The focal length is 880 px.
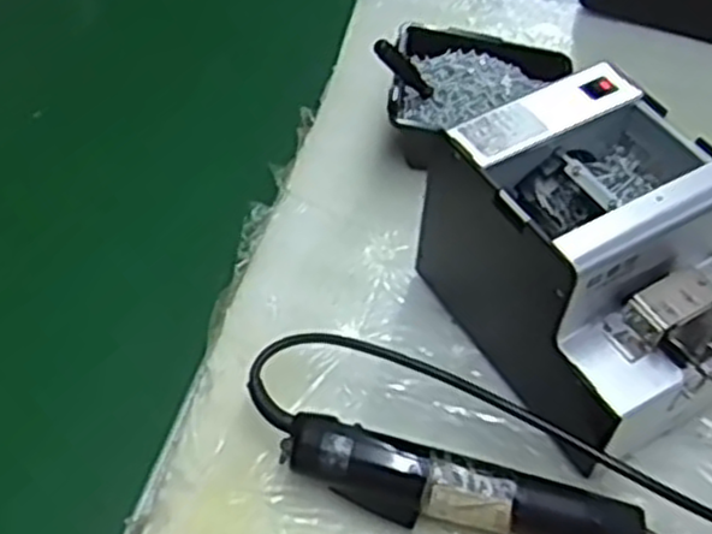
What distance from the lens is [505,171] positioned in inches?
21.97

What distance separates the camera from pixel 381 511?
0.51 meters

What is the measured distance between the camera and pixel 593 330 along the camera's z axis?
509 mm

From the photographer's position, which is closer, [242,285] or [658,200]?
[658,200]

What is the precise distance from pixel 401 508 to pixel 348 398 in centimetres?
8.6

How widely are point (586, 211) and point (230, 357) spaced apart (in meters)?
0.25

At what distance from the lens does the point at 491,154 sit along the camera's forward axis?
1.662 ft

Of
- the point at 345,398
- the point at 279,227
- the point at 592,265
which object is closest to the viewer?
the point at 592,265

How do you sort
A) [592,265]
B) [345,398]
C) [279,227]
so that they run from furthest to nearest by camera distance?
[279,227] → [345,398] → [592,265]

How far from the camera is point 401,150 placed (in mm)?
700

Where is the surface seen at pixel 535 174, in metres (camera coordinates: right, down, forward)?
(0.112, -0.058, 0.555)

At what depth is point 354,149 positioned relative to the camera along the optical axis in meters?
0.70

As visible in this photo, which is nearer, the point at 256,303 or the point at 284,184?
the point at 256,303

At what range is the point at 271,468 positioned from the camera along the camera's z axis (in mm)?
532

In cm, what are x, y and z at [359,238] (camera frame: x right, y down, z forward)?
(0.2, -2.1, 65.4)

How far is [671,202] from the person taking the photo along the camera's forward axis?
0.49 meters

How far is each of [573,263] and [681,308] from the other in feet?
0.27

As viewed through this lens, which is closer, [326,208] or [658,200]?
[658,200]

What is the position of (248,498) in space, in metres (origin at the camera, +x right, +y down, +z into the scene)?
(-0.064, 0.137, 0.521)

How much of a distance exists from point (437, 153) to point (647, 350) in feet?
0.54

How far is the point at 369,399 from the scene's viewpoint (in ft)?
1.86

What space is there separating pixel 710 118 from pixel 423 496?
18.26 inches

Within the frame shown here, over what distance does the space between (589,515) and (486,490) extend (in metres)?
0.06
